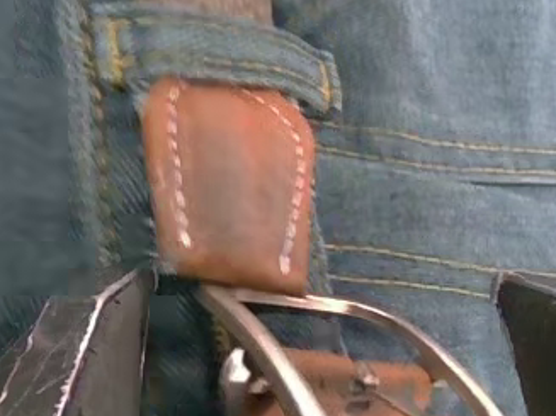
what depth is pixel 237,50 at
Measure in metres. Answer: 0.112 metres.
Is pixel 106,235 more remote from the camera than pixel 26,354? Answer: Yep.
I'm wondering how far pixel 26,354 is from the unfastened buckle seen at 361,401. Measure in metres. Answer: 0.046 metres.
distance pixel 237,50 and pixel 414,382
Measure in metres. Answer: 0.061 metres.
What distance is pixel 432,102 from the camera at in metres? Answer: 0.150 metres.
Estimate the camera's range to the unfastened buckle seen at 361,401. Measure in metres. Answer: 0.092 metres.
